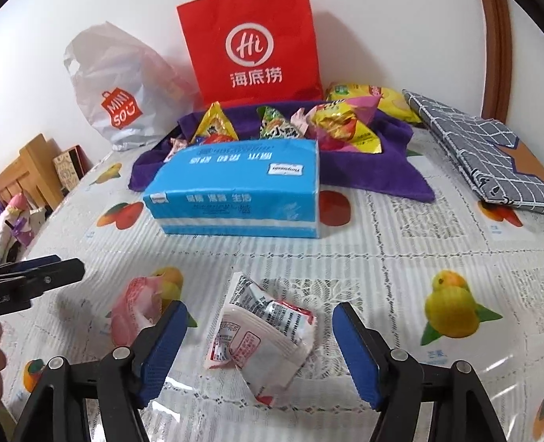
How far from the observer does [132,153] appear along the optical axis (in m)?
0.439

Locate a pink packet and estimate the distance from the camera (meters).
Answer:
(137,309), 0.137 meters

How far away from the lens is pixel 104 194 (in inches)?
13.13

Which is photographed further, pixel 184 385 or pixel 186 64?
pixel 186 64

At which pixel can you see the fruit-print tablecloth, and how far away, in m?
(433, 250), 0.180 m

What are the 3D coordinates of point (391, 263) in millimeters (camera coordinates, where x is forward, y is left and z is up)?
(178, -98, -33)

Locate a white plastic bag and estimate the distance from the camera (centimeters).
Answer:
(117, 92), 35.8 centimeters

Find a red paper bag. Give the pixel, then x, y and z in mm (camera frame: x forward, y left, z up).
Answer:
[256,44], at (334, 23, 302)

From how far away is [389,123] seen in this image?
10.71 inches

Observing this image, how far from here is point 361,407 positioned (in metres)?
0.103

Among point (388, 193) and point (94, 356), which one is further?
point (388, 193)

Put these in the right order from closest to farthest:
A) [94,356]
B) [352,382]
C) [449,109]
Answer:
[352,382] → [94,356] → [449,109]

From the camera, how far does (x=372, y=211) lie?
22.4 centimetres

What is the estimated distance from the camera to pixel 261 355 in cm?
12.0

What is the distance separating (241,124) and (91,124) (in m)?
0.376

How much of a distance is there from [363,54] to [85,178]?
65.8 centimetres

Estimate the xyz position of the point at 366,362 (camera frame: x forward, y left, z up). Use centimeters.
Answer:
(6.5, -3.2, -4.5)

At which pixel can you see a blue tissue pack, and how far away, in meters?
(240, 194), 0.182 meters

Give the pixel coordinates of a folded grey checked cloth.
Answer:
[492,159]

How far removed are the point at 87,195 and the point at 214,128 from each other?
26.5 cm

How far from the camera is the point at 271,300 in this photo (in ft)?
0.477

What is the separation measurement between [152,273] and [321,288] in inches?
5.88

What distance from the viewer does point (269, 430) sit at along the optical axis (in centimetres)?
10.0
